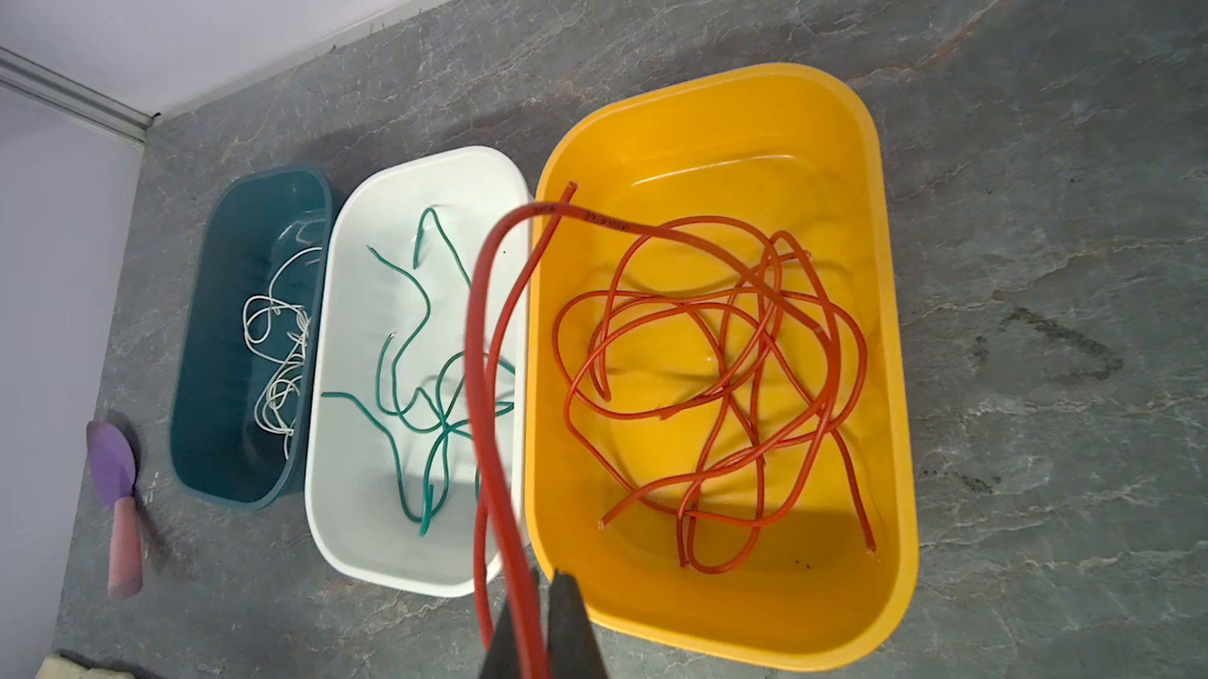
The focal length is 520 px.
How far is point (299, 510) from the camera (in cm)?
42.9
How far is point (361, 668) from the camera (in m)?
0.37
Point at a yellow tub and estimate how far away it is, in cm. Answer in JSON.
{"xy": [751, 633], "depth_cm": 21.4}
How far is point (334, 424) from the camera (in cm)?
35.4
